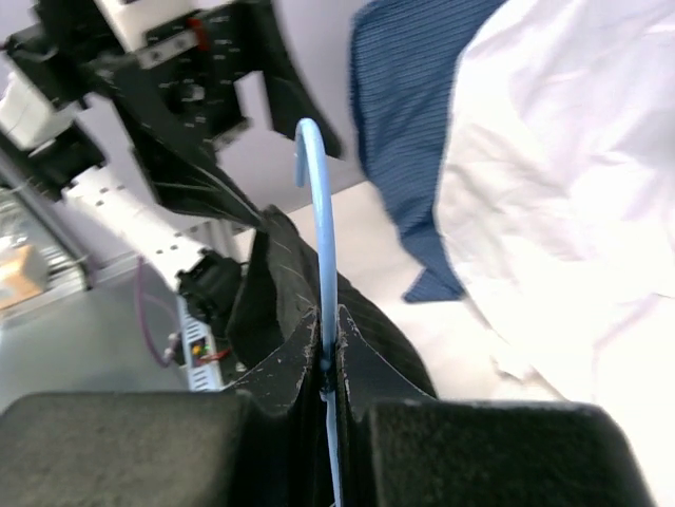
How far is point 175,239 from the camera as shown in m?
0.557

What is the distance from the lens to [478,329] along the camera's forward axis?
0.579 meters

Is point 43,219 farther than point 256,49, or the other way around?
point 43,219

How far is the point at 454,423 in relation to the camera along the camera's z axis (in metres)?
0.033

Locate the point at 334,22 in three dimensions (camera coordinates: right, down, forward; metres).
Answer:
(-0.004, -0.406, 0.712)

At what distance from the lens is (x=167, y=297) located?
2.454ft

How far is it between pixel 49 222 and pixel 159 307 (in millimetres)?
256

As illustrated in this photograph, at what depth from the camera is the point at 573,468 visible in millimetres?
31

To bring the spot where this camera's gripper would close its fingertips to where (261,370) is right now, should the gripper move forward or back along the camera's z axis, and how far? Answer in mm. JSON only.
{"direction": "back", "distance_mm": 59}

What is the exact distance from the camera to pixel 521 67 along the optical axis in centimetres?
42.4

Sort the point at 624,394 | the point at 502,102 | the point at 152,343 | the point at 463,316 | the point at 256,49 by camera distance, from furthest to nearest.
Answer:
the point at 152,343 > the point at 463,316 > the point at 624,394 > the point at 502,102 > the point at 256,49

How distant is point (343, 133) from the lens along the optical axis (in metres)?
0.853

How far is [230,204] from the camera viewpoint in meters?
0.264

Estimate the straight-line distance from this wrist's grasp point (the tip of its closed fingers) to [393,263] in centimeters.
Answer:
55.5

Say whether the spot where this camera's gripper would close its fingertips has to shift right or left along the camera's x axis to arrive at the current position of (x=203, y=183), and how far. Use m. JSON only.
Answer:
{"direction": "left", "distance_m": 0.082}

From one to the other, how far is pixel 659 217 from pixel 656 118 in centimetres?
13.2

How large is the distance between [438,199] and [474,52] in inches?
7.14

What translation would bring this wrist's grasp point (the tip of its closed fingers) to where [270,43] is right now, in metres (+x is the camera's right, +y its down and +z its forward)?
(-0.044, -0.171, 0.141)

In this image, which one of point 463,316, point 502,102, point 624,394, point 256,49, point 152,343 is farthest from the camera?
point 152,343

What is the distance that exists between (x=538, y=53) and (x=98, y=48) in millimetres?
406

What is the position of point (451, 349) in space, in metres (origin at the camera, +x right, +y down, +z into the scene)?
(0.157, 0.126, 0.566)

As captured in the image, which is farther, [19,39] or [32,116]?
[32,116]

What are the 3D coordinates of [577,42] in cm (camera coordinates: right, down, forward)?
(25.5, -22.8, 43.4)

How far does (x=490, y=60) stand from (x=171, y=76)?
31.0cm

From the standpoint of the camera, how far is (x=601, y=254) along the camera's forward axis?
523mm

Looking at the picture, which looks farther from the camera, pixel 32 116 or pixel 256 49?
pixel 32 116

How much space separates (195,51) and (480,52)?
11.05 inches
